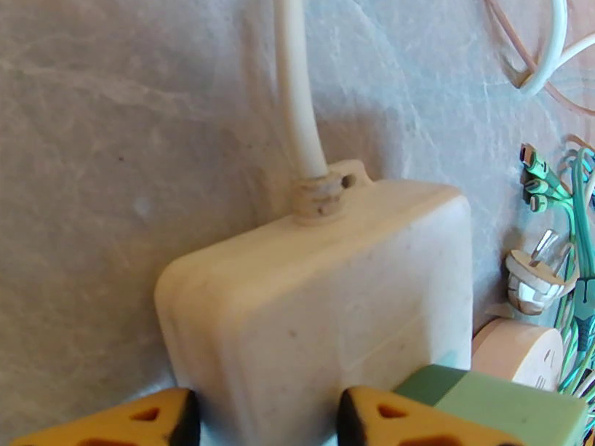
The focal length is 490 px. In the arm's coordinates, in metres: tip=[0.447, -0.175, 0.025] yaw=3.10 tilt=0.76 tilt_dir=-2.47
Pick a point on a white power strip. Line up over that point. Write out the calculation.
White power strip: pixel (316, 289)
Spot straight below the gripper: (228, 381)
Offset right in the image ≈ 0.011 m
Offset up in the image ≈ 0.021 m
Image right, in the arm's axes = (cos(yaw), sin(yaw)) = (cos(3.10), sin(3.10)) = (-0.999, 0.042)
Image up, in the arm's axes = (-sin(yaw), cos(yaw)) = (-0.042, -0.999)
Move = offset right × image right + offset up × image up = 0.011 × (-0.999, 0.042) + 0.021 × (-0.042, -0.999) = (-0.012, -0.021) m
Target = tip + move = (0.447, -0.175) + (-0.012, -0.021) = (0.435, -0.196) m
Distance to move = √((-0.012)² + (-0.021)²) = 0.024 m
Lined up before the move (within 0.02 m)? 0.024 ≥ 0.02, so no
